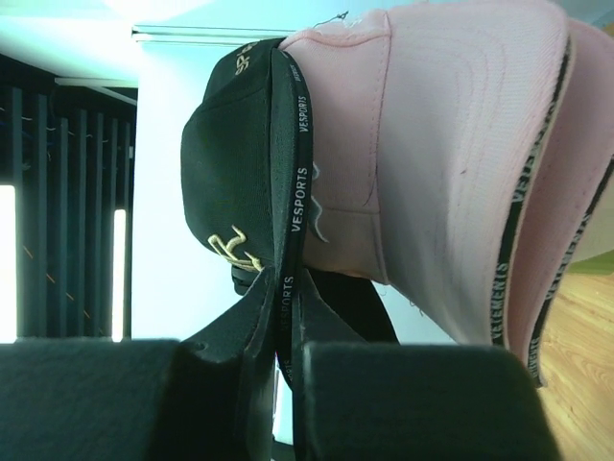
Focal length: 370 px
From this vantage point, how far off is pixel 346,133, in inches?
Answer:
About 6.6 in
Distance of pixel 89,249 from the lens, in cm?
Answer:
About 249.0 cm
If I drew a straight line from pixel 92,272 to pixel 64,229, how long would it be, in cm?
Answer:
About 42.0 cm
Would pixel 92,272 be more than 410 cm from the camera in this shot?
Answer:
No
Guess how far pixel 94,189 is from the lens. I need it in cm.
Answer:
About 245.2 cm
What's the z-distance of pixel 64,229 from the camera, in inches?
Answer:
About 87.3 in
